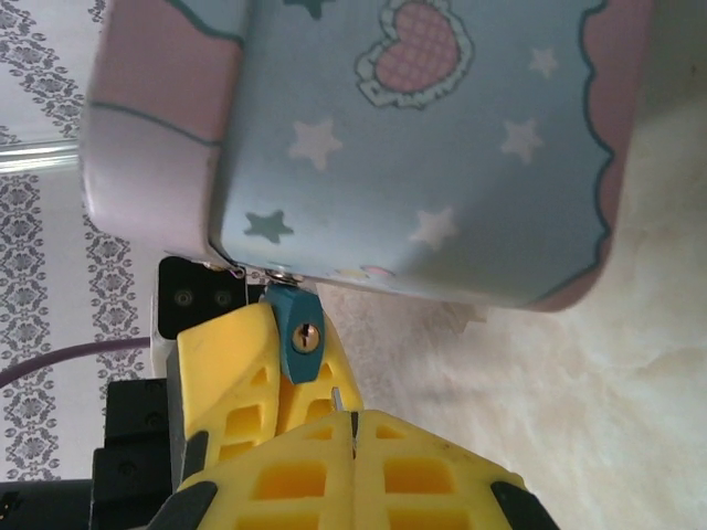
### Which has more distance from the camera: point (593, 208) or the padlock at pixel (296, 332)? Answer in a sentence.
The padlock at pixel (296, 332) is further.

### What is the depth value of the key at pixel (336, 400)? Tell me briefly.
Estimated at 13.2 cm.

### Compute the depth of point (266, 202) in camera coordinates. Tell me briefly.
About 6.5 cm.

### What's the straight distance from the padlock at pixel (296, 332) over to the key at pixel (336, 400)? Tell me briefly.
Approximately 2.9 cm.

